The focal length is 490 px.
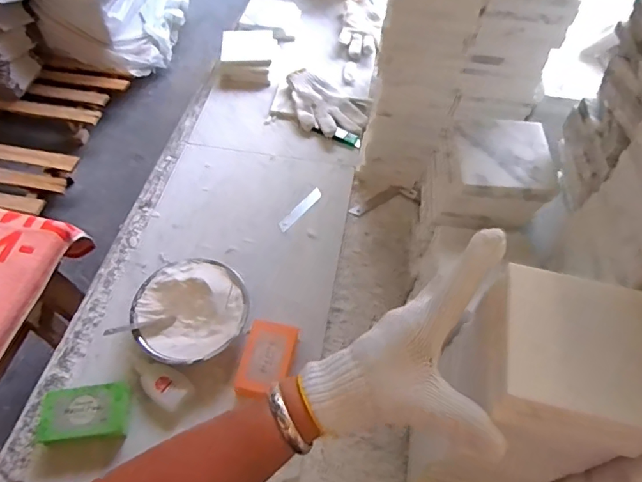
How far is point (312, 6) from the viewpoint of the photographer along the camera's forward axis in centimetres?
115.4

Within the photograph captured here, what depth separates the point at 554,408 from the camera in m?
0.301

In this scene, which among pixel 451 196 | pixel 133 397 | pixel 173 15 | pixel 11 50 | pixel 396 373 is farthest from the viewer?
pixel 173 15

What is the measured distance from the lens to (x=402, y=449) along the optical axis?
1.963 feet

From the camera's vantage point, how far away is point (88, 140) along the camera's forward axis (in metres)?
2.077

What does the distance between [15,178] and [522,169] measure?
74.68 inches

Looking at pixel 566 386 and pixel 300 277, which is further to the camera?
pixel 300 277

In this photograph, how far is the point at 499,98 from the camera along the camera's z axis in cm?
66.0

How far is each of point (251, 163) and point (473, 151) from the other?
43.0cm

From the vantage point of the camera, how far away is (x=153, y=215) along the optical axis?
0.783 metres

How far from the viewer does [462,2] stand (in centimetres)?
56.6

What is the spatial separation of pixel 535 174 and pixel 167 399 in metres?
0.498

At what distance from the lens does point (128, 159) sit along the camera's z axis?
6.961 ft

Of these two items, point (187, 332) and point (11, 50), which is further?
point (11, 50)

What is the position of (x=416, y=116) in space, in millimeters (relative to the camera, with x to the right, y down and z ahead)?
(136, -178, 702)

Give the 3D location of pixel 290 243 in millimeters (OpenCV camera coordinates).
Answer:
(-48, 5, 758)

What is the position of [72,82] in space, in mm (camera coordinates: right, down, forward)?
(-1113, -710, 2146)

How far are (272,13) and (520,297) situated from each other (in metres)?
0.975

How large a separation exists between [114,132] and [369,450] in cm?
194.1

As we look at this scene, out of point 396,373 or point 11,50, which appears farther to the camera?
point 11,50

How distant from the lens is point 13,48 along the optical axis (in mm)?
1939

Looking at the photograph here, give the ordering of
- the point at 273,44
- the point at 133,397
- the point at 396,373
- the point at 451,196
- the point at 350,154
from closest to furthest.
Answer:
1. the point at 396,373
2. the point at 451,196
3. the point at 133,397
4. the point at 350,154
5. the point at 273,44

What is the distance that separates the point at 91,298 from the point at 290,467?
377 mm
